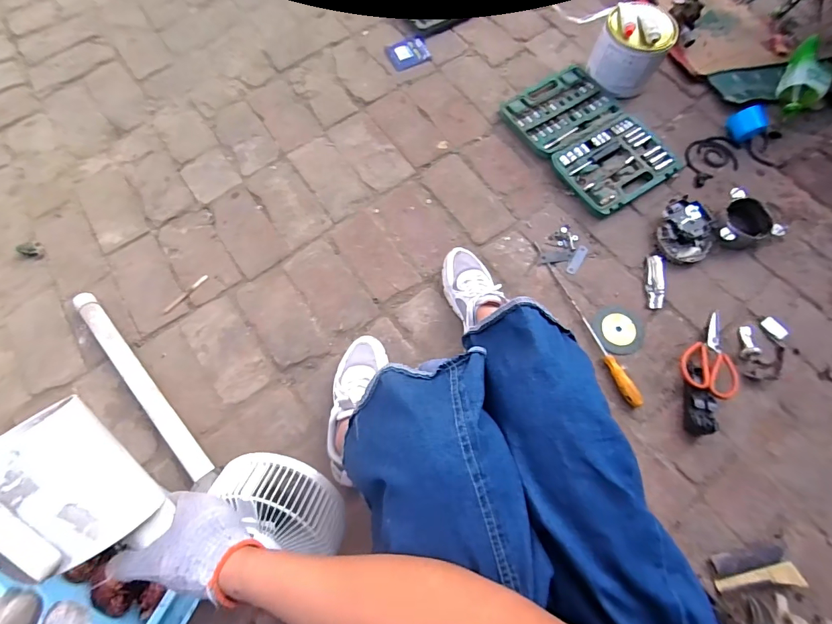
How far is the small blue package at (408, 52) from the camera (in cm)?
111.3
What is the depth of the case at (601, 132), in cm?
99.5
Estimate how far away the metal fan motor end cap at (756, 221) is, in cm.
89.7
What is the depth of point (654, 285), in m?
0.864
